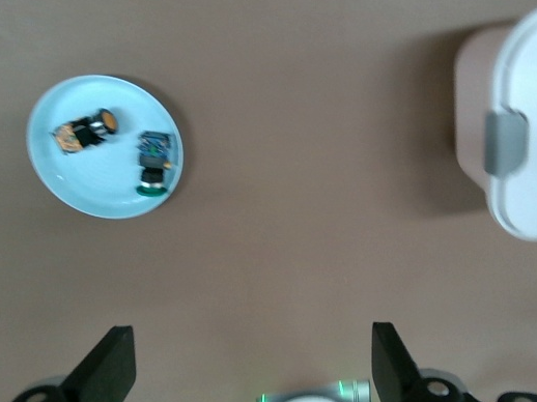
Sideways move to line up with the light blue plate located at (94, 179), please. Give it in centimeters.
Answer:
left: 23.8 cm
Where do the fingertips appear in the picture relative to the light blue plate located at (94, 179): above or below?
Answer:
below
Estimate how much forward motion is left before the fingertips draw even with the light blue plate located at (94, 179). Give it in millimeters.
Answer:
371 mm
